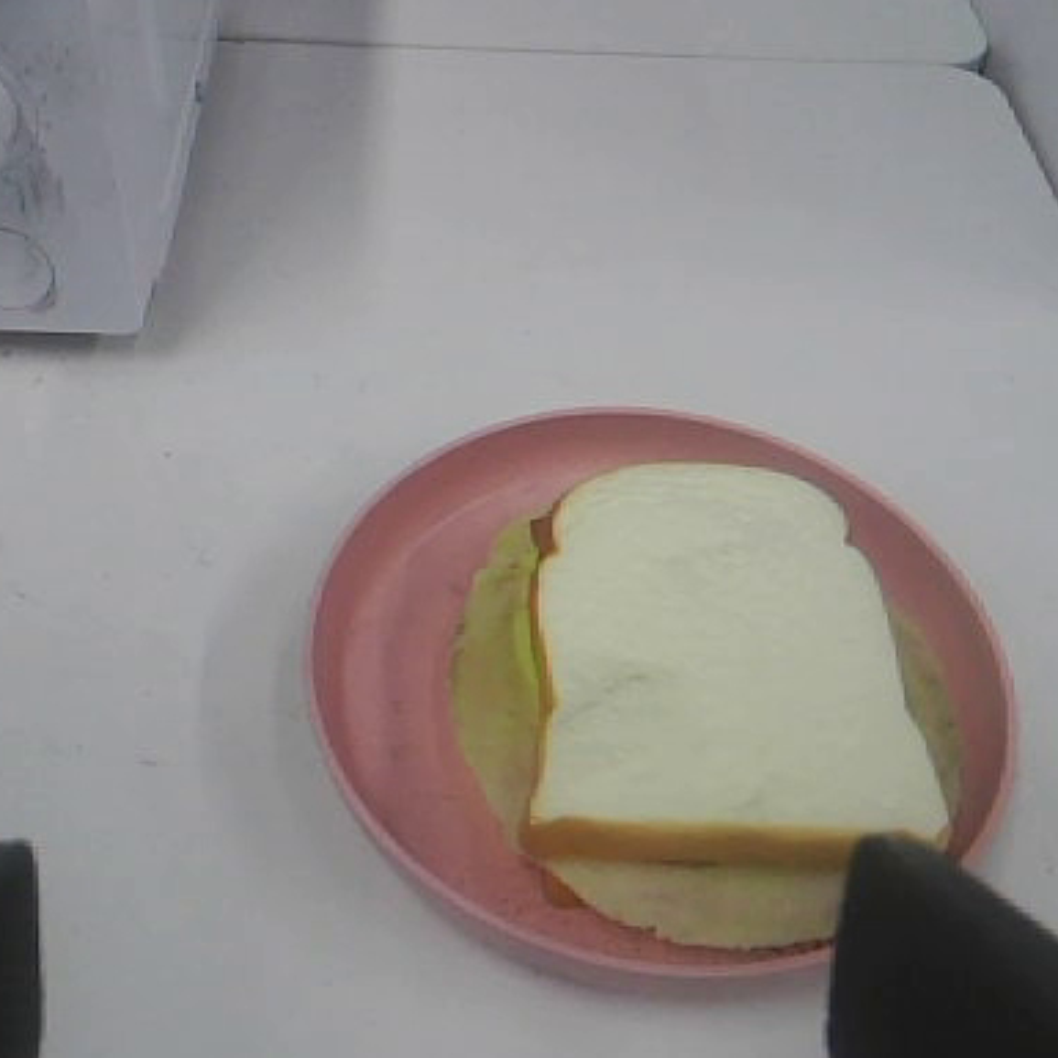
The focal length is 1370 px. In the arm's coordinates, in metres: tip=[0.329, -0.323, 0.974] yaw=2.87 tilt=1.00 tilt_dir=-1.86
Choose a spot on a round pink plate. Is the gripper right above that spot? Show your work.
Round pink plate: pixel (391, 666)
Going straight down, the gripper lands: below the image
Gap right in the image ≈ -0.001 m
Gap up in the image ≈ 0.186 m
Image right, in the arm's axes = (cos(yaw), sin(yaw)) = (cos(2.87), sin(2.87)) = (-0.963, 0.268)
Image up, in the arm's axes = (-sin(yaw), cos(yaw)) = (-0.268, -0.963)
Move = gap right × image right + gap up × image up = -0.001 × (-0.963, 0.268) + 0.186 × (-0.268, -0.963) = (-0.049, -0.179) m
Goal = tip + move = (0.329, -0.323) + (-0.049, -0.179) = (0.280, -0.502) m
Length of the move = √((-0.049)² + (-0.179)²) = 0.186 m
Lined up (within 0.02 m)? 0.186 ≥ 0.02, so no
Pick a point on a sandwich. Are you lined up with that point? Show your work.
Sandwich: pixel (732, 666)
Going straight down, the gripper lands: below the image
Gap right in the image ≈ 0.091 m
Gap up in the image ≈ 0.156 m
Image right, in the arm's axes = (cos(yaw), sin(yaw)) = (cos(2.87), sin(2.87)) = (-0.963, 0.268)
Image up, in the arm's axes = (-sin(yaw), cos(yaw)) = (-0.268, -0.963)
Move = gap right × image right + gap up × image up = 0.091 × (-0.963, 0.268) + 0.156 × (-0.268, -0.963) = (-0.129, -0.126) m
Goal = tip + move = (0.329, -0.323) + (-0.129, -0.126) = (0.200, -0.449) m
Length of the move = √((-0.129)² + (-0.126)²) = 0.180 m
Lined up (within 0.02 m)? 0.180 ≥ 0.02, so no
